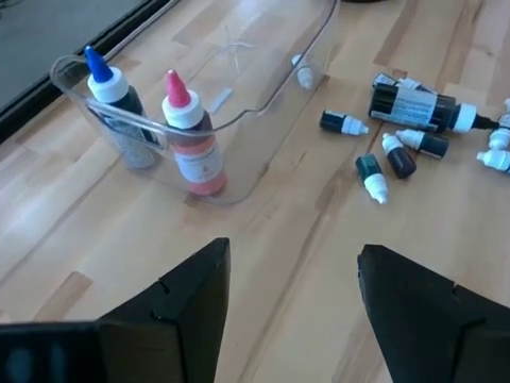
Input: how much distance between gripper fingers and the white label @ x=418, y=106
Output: From the end effector fingertips to the white label @ x=418, y=106 it is 10.8 inches.
